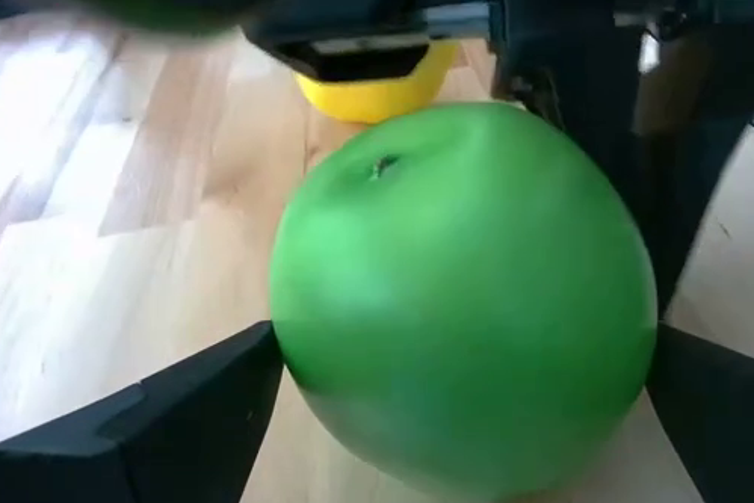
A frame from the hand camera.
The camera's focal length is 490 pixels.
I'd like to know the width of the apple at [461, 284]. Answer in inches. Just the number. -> 2.7
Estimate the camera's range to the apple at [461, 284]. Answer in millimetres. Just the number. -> 75
